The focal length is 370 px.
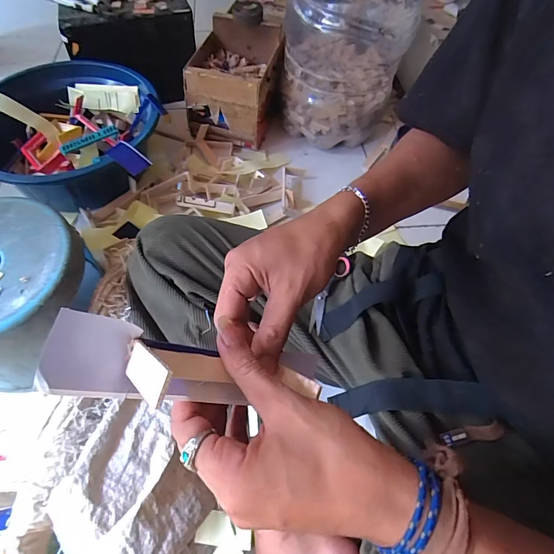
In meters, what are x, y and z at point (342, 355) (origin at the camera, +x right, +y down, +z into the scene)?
(0.078, 0.095, 0.481)

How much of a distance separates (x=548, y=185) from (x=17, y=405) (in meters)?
0.654

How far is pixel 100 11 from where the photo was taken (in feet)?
2.244

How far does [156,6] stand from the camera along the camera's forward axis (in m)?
0.735

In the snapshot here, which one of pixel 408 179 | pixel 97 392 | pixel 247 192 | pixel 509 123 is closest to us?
pixel 97 392

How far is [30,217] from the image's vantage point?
0.484 meters

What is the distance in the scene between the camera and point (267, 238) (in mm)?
279

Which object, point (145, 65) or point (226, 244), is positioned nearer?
point (226, 244)

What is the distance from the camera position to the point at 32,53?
0.989 metres

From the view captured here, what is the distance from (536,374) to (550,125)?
18.5 cm

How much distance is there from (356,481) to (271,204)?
60.2 centimetres

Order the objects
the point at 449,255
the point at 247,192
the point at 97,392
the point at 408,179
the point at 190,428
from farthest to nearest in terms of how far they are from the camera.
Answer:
the point at 247,192 → the point at 449,255 → the point at 408,179 → the point at 190,428 → the point at 97,392

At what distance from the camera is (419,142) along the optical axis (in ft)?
1.262

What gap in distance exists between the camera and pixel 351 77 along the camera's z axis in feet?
2.266

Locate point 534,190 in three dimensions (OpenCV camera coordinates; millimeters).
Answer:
(169, -59, 263)

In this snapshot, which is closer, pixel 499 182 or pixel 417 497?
pixel 417 497

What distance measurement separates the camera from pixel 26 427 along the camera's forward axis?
509mm

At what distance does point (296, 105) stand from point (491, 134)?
54.6cm

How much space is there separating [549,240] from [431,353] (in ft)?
0.674

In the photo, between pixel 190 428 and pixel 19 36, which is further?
pixel 19 36

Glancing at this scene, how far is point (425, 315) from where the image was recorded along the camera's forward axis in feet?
1.515

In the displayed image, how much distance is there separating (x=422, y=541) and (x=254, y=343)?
0.439ft

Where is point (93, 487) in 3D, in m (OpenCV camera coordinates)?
(-0.190, 0.214, 0.382)
